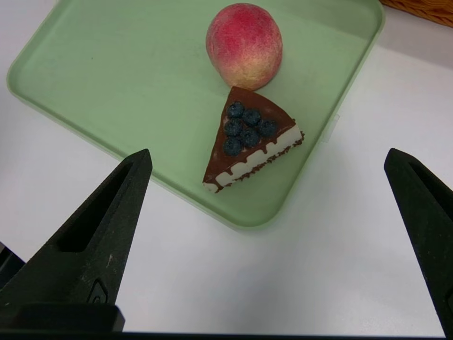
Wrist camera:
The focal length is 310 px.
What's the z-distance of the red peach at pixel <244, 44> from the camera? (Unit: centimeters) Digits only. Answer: 25.5
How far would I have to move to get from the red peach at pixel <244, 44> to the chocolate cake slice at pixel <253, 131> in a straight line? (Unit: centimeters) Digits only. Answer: 7.5
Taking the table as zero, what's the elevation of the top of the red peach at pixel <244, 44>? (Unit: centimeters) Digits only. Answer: 7.4
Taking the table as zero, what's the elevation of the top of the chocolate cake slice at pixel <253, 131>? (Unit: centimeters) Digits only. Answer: 5.4
